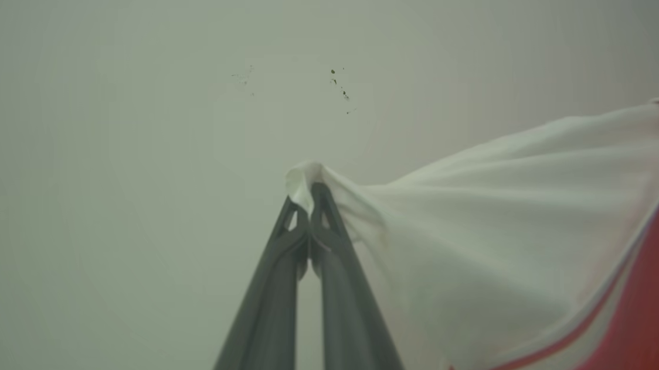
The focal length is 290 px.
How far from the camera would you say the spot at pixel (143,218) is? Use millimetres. 300 mm
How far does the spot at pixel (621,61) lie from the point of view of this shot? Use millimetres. 270 mm
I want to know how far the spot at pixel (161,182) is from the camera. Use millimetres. 302 mm
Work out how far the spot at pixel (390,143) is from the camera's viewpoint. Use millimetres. 283 mm
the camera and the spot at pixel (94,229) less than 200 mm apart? No
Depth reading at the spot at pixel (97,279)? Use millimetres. 304 mm
